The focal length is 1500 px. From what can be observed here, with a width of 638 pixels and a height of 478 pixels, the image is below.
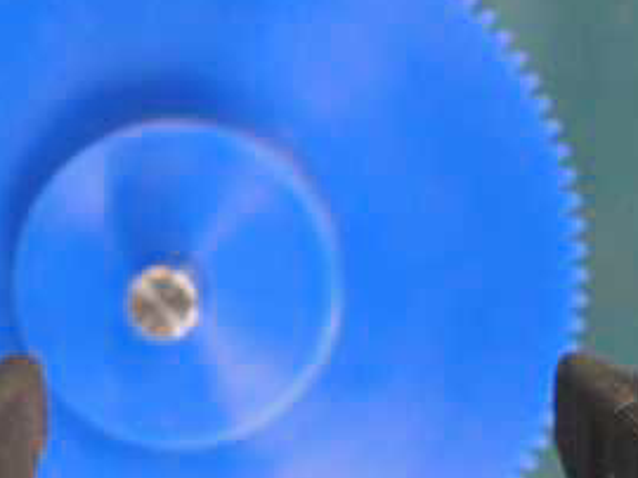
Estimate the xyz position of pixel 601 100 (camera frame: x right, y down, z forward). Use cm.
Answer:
(6.5, -3.2, 35.0)

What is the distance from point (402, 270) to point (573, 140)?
7.4 centimetres

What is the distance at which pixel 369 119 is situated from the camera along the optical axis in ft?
0.97

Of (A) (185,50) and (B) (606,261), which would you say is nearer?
(A) (185,50)

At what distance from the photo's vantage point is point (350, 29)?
0.964 feet

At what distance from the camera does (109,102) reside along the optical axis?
296mm

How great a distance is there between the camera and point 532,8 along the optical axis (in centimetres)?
34.8

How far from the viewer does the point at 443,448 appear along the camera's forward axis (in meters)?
0.30

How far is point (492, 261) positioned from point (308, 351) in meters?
0.04

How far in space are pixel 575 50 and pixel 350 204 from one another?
0.08 m

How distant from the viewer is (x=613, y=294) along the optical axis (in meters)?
0.35

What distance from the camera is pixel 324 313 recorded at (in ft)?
0.96

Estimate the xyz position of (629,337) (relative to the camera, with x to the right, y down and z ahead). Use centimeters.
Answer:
(7.4, 2.3, 35.6)

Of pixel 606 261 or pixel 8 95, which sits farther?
pixel 606 261

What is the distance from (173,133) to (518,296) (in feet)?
0.25

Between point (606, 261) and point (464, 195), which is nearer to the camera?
point (464, 195)

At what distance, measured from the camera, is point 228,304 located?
0.953 feet

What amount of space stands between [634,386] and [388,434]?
0.16 meters

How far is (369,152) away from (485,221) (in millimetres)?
27

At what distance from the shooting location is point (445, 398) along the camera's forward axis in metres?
0.30

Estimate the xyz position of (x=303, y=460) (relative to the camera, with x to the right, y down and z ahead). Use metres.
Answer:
(-0.003, 0.045, 0.302)
